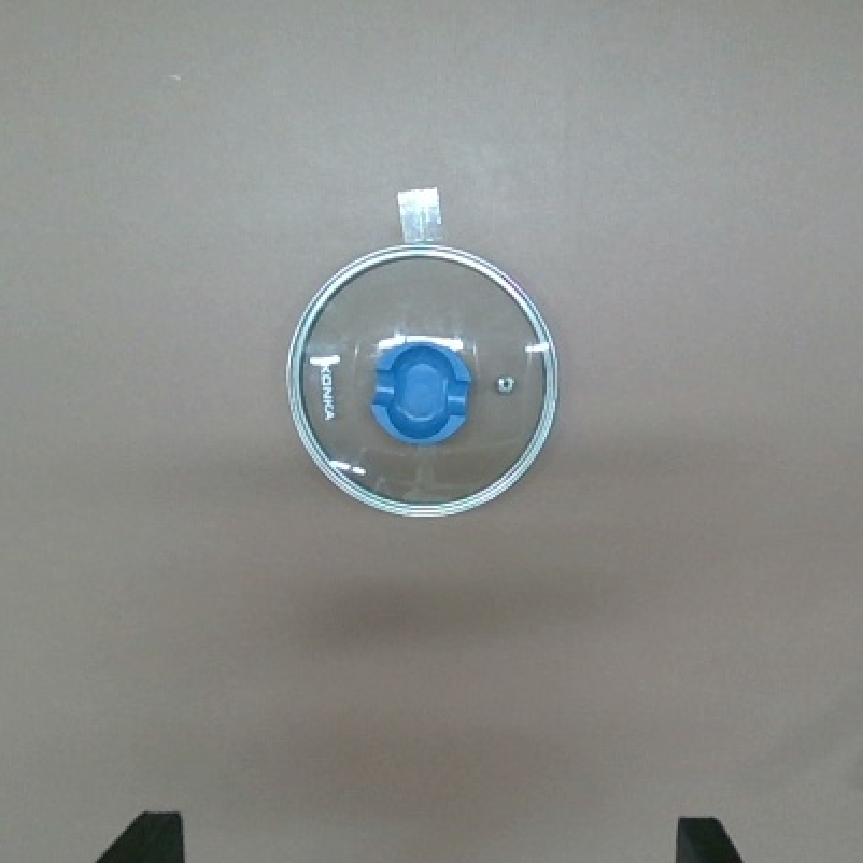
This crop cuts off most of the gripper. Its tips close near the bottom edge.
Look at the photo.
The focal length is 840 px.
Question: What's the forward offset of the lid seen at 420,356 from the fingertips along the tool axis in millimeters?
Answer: about 332 millimetres

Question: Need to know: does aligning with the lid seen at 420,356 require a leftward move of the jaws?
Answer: yes

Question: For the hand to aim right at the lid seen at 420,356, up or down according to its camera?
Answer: up

